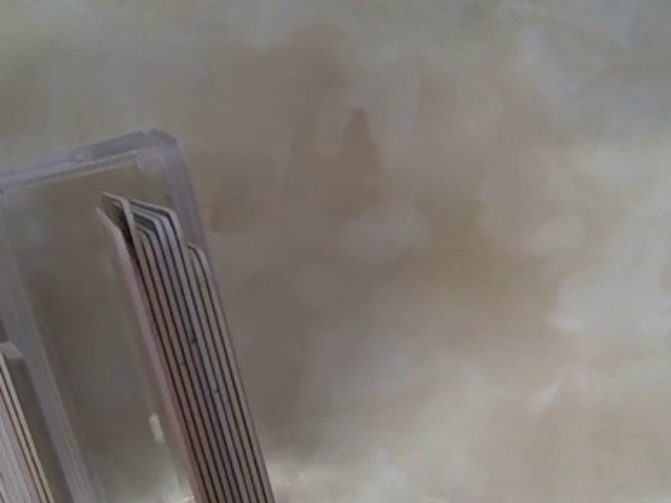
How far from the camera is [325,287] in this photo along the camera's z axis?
0.153 m

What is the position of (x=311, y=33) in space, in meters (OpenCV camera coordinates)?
(-0.005, -0.045, 0.143)

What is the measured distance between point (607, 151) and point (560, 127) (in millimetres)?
12

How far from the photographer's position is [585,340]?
15.5 centimetres

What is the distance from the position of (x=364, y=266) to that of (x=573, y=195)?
0.157ft

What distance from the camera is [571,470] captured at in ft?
0.529

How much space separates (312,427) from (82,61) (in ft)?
0.314

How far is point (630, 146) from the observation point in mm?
147

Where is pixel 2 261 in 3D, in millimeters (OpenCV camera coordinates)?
(-73, 2, 150)

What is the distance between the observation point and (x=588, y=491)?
0.162 meters

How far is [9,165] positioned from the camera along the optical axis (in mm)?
149

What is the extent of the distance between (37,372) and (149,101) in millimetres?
66

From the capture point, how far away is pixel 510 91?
0.476 feet

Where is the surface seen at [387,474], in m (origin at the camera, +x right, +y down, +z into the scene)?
(0.013, 0.054, 0.162)

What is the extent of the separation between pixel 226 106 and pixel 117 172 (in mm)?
28

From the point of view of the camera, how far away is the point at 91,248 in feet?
0.500

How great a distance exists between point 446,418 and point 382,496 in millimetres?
25

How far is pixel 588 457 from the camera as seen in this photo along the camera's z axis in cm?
16.0
